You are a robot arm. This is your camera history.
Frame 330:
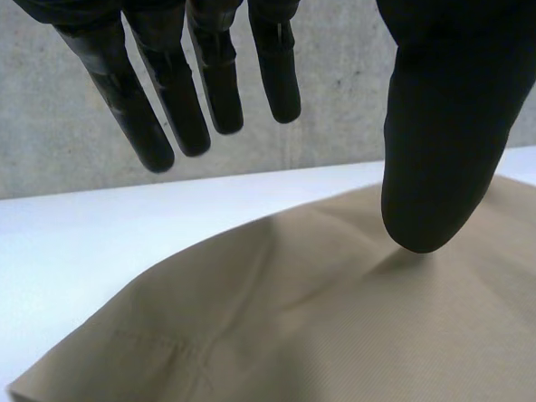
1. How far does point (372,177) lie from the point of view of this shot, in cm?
61.1 cm, roughly.
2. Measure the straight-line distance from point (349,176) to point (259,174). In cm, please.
That's roughly 16.3 cm.
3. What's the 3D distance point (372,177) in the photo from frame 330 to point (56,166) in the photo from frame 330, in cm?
Straight line: 52.3 cm.
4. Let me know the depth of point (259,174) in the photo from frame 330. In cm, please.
65.4 cm or so.
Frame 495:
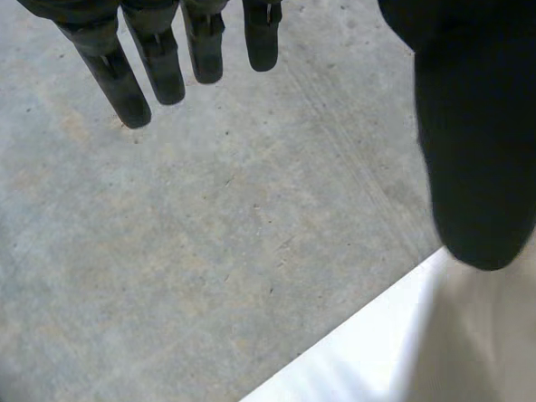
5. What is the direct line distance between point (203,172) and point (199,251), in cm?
Straight line: 10.9 cm.
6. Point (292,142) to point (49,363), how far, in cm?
It's about 43.9 cm.
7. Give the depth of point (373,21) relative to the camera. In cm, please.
Depth: 53.0 cm.
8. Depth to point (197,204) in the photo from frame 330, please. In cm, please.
51.9 cm from the camera.
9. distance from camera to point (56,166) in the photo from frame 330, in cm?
It's 58.0 cm away.
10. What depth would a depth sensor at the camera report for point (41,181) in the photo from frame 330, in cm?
Looks like 58.2 cm.
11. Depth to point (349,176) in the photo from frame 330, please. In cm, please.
Point (349,176) in the photo from frame 330 sits about 62.4 cm away.
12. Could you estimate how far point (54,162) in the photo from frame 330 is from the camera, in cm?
57.7 cm or so.
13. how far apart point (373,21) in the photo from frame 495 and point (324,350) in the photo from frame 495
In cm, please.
48.2 cm
